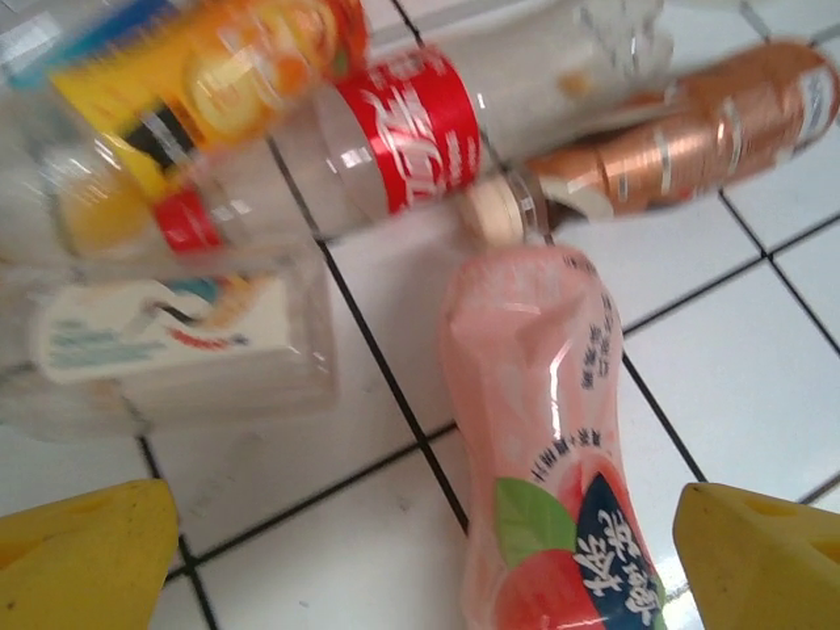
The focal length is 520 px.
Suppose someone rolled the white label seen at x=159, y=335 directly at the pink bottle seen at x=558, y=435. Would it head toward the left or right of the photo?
right
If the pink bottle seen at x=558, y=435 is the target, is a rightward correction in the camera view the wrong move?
no
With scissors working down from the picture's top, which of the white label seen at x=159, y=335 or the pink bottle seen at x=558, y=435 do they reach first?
the white label
